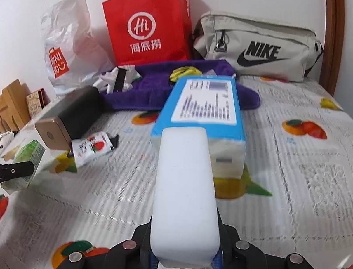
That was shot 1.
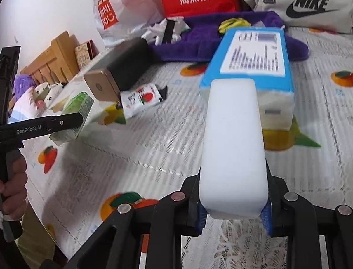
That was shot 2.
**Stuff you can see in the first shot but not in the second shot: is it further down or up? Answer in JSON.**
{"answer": "up"}

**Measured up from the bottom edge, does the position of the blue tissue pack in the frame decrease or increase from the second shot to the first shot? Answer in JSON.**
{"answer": "decrease"}

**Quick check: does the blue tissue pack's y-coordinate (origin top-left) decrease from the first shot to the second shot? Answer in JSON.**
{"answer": "yes"}

